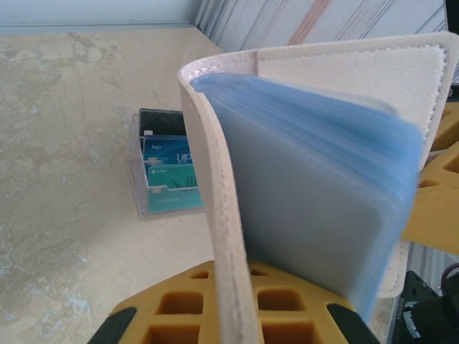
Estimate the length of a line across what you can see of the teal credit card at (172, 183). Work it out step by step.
Physical size ≈ 5.8 cm
Endpoints: (170, 164), (175, 209)
Size in pixels = √((175 - 170)² + (209 - 164)²) = 45 px
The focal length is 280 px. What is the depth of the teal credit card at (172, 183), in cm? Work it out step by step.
Depth = focal length · physical size / size in pixels = 280 · 5.8 / 45 = 36.1 cm
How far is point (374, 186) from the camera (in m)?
0.062
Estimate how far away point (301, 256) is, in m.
0.075
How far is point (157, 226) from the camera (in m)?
0.342
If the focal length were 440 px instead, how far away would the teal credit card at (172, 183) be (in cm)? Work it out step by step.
Depth = focal length · physical size / size in pixels = 440 · 5.8 / 45 = 56.7 cm
